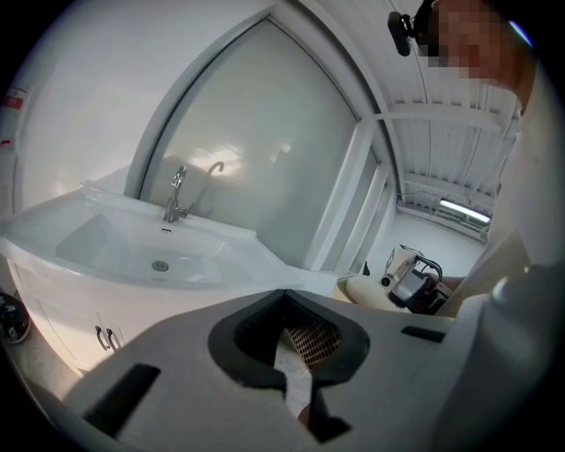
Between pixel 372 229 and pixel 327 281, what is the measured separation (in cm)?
198.8

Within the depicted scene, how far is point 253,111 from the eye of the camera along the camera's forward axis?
0.72 m

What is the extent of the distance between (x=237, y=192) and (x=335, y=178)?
3.663 ft

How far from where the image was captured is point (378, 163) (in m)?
2.02

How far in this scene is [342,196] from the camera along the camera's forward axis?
1382 mm

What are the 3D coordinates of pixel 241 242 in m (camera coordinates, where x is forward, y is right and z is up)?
(0.753, -0.243, -0.104)

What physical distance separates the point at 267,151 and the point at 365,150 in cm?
127.7

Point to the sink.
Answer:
[53, 231]

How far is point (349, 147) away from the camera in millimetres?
1414

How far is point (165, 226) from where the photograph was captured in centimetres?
46.5

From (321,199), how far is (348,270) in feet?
4.79

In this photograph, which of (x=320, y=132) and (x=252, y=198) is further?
(x=320, y=132)

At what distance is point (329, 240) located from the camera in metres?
1.47

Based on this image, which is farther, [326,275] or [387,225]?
[387,225]

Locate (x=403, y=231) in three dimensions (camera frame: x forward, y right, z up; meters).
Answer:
(3.090, 3.475, -0.211)

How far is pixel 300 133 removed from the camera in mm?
982

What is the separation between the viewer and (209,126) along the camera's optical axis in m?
0.61

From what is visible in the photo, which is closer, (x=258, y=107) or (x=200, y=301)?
(x=200, y=301)
